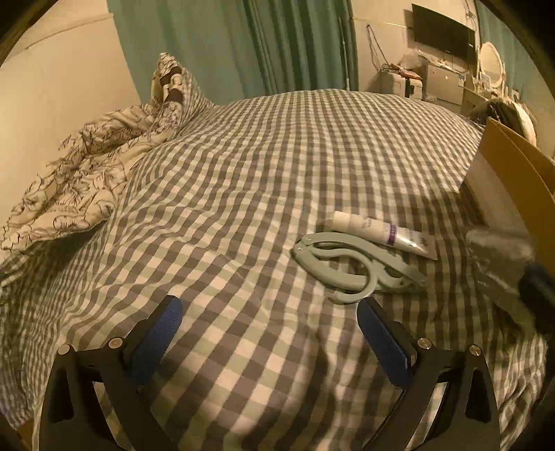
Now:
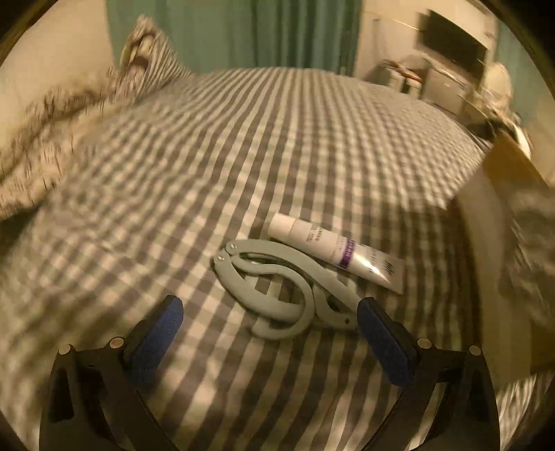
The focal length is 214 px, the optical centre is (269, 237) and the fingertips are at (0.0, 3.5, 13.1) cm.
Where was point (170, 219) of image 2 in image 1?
[251, 224]
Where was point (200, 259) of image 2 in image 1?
[283, 251]
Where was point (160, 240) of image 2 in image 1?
[247, 240]
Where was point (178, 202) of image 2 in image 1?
[253, 211]
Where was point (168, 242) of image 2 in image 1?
[254, 241]
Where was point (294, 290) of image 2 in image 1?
[358, 266]
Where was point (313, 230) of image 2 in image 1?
[365, 220]
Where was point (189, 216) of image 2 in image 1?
[266, 221]
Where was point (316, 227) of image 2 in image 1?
[366, 218]
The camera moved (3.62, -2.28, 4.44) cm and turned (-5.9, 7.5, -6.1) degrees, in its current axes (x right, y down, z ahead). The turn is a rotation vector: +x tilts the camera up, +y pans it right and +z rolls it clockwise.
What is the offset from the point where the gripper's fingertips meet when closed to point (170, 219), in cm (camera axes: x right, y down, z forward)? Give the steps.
Match in image 1: (251, 224)
Lens distortion: too large to triangulate
Estimated depth ~ 15.8 cm
Right of the camera ~ -7.8 cm
Down from the camera ~ -1.5 cm
From the fingertips = (right, down, depth) - fingertips = (-7.8, -1.5, 15.8) - (0.0, 3.5, 13.1) = (-7.8, -5.0, 2.7) cm
Between the fingers? no
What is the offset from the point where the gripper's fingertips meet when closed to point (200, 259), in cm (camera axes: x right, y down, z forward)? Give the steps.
Match in image 1: (283, 251)
Lens distortion: small
Without the rotation = (283, 251) rotated by (5.9, -7.5, 6.1) degrees = (255, 229)
Parallax in x = 255 - 200 = 55 px
Pixels from centre = 255 - 269 = -14 px
Depth = (focal length * move right - pixels from centre * move ahead) / parallax = (214 * 3.62 - (-14) * 4.44) / 55 = (774.68 - (-62.16)) / 55 = 836.84 / 55 = 15.2 cm
Right of the camera = (x - centre x) * depth / focal length = (200 - 269) * 15.2 / 214 = -4.9 cm
Down from the camera = (y - centre y) * depth / focal length = (259 - 237) * 15.2 / 214 = 1.6 cm
From the fingertips = (right, down, depth) - fingertips = (-4.9, 1.6, 15.2) - (0.0, 3.5, 13.1) = (-4.9, -1.9, 2.1) cm
Between the fingers? no
